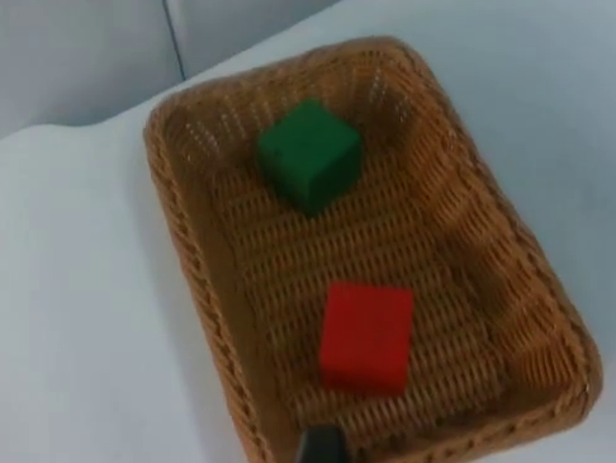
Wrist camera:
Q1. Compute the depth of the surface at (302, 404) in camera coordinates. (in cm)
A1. The distance between the lens and the surface at (302, 404) is 46.6 centimeters.

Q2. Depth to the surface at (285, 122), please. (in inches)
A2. Measured from the camera, the surface at (285, 122) is 20.2 inches away.

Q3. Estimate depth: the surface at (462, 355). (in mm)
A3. Looking through the camera, the surface at (462, 355) is about 478 millimeters away.

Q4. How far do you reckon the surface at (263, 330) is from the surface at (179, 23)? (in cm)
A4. The distance of the surface at (263, 330) from the surface at (179, 23) is about 26.1 centimeters.

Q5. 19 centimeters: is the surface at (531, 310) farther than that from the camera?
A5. Yes

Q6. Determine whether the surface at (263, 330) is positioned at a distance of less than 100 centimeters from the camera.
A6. Yes

